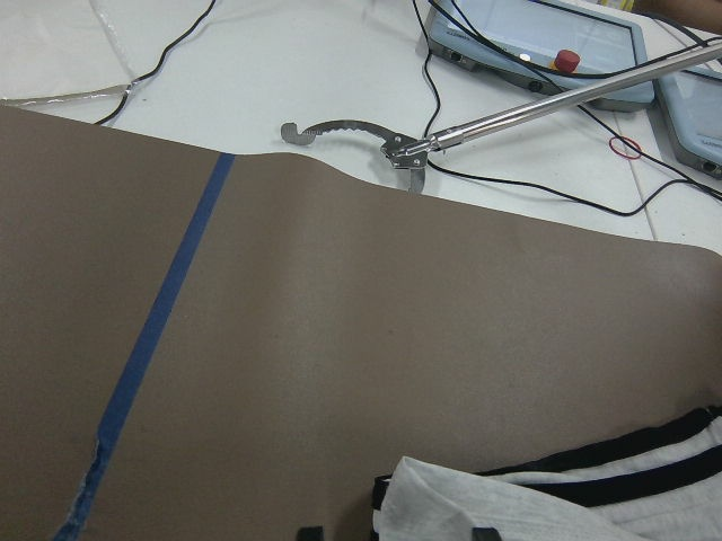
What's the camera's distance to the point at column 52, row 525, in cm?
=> about 20.6 cm
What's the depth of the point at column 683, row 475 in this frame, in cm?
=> about 26.5 cm
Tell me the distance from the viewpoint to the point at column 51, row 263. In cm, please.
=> about 27.8 cm
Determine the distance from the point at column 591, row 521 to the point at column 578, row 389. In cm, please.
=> about 8.2 cm
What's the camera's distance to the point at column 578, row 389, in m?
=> about 0.289 m
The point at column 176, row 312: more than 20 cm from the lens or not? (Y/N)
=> Y
